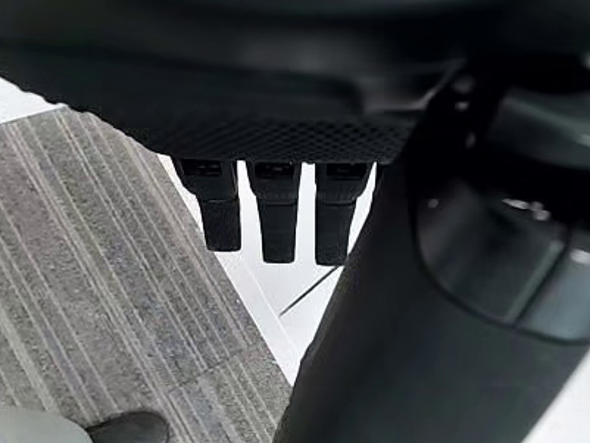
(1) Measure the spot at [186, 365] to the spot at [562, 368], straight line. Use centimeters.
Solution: Approximately 59.8 cm.
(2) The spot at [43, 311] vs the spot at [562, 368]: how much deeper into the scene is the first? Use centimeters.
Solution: The spot at [43, 311] is farther by 52.4 cm.
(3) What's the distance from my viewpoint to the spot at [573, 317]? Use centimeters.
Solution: I'd estimate 4.4 cm.
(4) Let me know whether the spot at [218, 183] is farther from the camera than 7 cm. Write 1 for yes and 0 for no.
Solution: 1
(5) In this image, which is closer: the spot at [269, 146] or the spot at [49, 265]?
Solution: The spot at [269, 146] is the nearer one.
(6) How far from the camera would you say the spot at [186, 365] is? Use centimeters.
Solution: The depth is 58.8 cm.
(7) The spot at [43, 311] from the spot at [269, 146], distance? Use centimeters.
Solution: It's about 59.5 cm.
